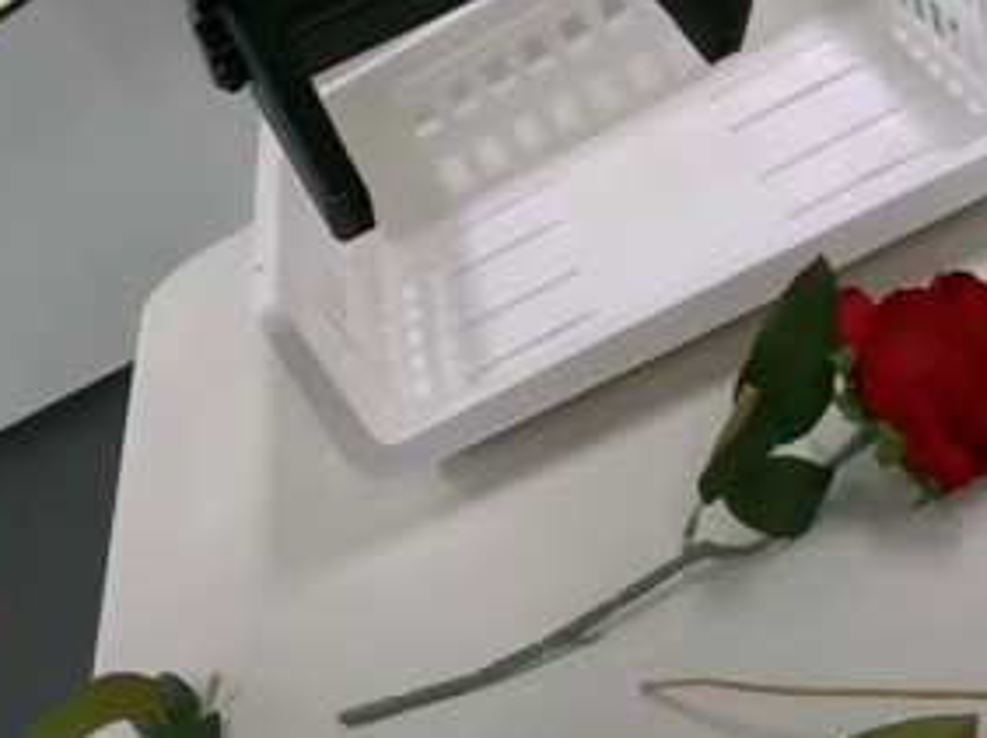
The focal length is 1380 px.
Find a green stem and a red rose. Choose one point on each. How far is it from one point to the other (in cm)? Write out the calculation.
Green stem: pixel (705, 550), depth: about 54.1 cm
Red rose: pixel (964, 379), depth: about 47.0 cm
Gap across the image: about 9.7 cm
Depth gap = 54.1 - 47.0 = 7.1 cm
Straight-line distance = sqrt(gap across the image^2 + depth gap^2) = sqrt(9.7^2 + 7.1^2) = 12.0 cm
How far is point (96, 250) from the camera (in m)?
2.619
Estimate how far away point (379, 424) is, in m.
0.645
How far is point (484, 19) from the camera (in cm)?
78.3
